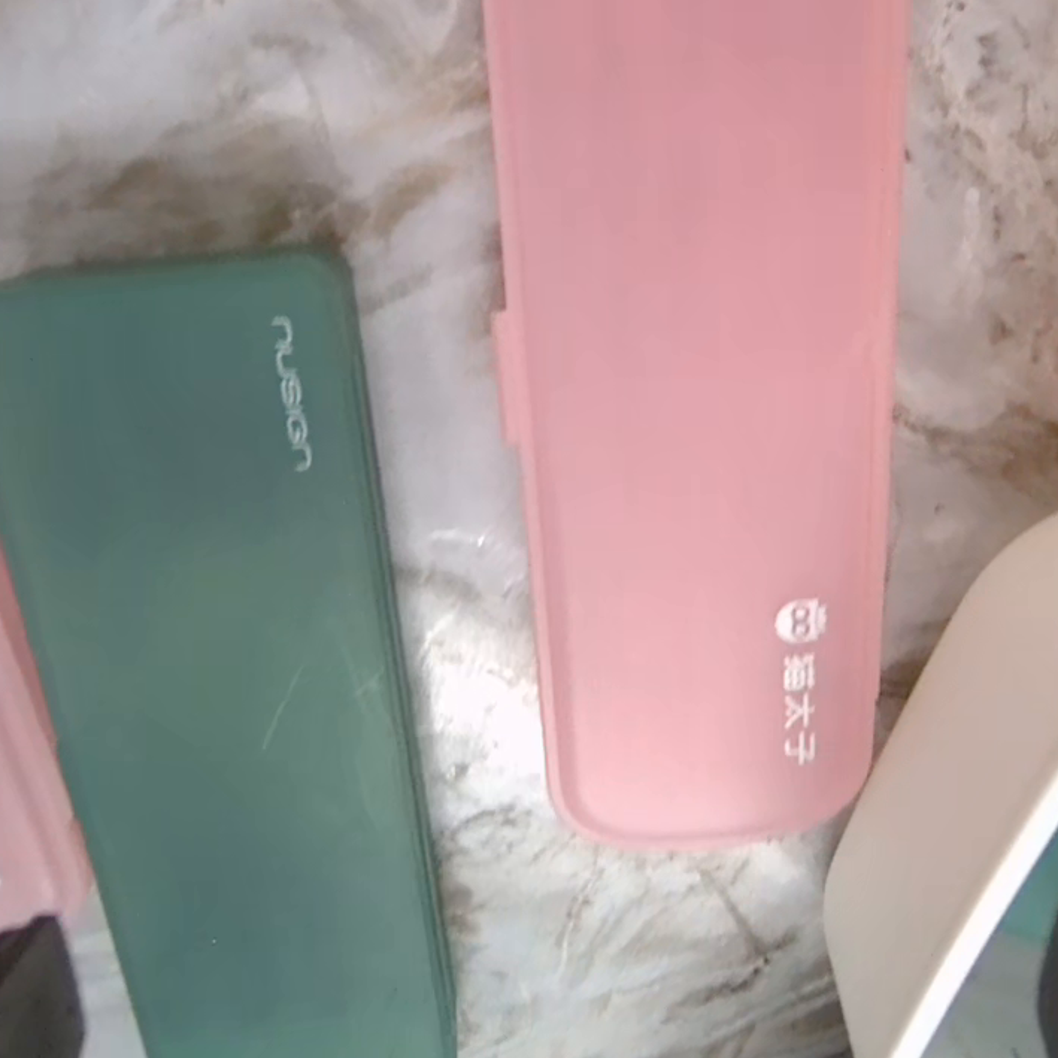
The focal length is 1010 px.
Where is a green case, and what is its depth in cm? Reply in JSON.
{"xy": [163, 394], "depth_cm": 17.9}
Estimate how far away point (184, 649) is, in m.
0.197
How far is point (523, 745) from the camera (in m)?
0.240
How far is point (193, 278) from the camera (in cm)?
17.4
